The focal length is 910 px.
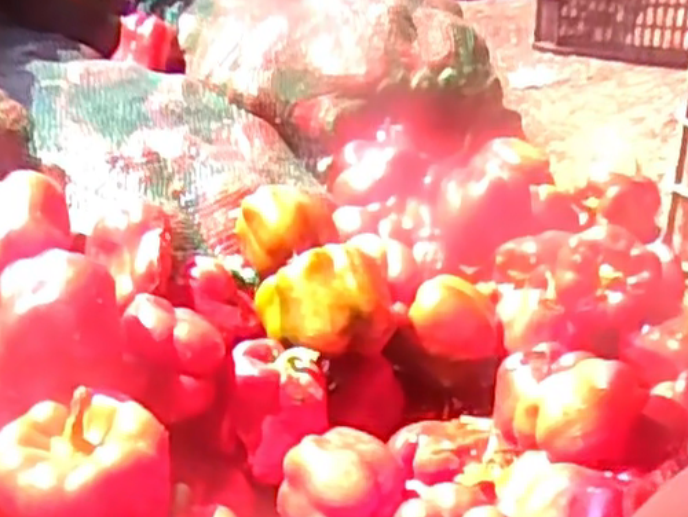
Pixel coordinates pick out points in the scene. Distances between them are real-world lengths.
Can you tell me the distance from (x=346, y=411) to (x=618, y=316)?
0.272 m

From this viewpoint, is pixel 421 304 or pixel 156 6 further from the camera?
pixel 156 6

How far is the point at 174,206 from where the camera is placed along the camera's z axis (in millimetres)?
926

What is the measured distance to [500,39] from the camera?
1.798 meters

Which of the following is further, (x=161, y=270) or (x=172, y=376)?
(x=161, y=270)

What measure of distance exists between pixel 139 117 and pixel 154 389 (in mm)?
442

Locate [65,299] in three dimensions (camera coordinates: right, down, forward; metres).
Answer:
(-0.185, 0.027, 0.599)

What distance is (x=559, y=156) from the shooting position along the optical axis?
130.4cm

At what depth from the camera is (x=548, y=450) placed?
670mm

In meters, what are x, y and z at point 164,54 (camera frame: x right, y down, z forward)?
(-0.256, -0.290, 1.300)

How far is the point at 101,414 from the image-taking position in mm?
617

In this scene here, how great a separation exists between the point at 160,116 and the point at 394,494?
56.2 centimetres

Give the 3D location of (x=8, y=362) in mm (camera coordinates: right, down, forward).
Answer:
(-229, 71, 614)

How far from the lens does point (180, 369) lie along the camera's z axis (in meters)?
0.689

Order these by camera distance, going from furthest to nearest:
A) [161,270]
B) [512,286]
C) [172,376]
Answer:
[512,286] > [161,270] > [172,376]

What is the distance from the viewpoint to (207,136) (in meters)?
1.056

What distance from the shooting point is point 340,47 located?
1.168 meters

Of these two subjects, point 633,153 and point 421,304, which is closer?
point 421,304

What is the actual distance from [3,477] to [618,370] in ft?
1.435

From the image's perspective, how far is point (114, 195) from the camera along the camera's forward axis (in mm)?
903

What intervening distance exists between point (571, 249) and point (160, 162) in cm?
42.6

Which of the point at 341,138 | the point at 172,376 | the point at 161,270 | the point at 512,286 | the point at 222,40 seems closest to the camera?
the point at 172,376

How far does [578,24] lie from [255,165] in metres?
0.961
